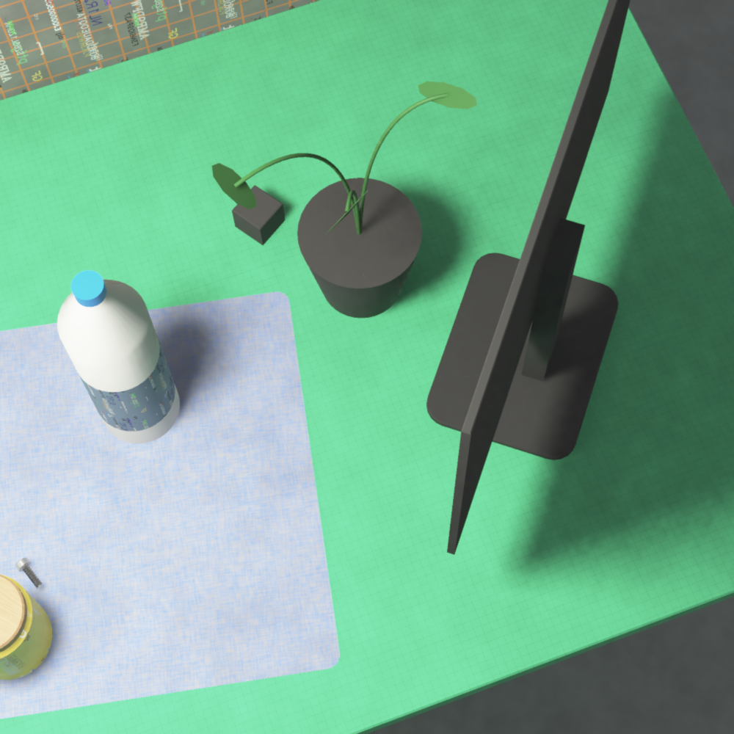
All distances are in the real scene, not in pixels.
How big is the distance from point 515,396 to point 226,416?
32.0 cm

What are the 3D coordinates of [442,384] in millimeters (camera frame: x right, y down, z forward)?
(83, 20, 1664)

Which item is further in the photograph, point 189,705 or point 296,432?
point 296,432

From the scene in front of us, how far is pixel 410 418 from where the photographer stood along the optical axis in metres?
1.660

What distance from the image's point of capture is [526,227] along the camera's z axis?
174.8cm

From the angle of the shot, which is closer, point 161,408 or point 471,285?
point 161,408

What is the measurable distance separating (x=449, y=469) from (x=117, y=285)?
0.428 metres

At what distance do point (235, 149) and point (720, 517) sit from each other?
0.705 m

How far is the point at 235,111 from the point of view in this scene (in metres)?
1.815

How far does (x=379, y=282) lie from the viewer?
159.1 centimetres

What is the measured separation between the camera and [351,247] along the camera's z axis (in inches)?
63.28

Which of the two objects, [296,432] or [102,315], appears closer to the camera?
[102,315]

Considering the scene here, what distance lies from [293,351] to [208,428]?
13.0 cm

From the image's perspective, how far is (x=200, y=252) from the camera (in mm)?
1743

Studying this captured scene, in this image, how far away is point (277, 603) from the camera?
1.583m

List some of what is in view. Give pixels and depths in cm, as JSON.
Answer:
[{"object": "cube", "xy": [260, 216], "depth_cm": 171.2}, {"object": "bolt", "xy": [28, 572], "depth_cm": 158.9}]

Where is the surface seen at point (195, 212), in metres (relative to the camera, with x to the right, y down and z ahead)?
(-0.201, -0.181, 1.763)

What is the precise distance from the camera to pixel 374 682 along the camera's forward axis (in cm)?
155.0
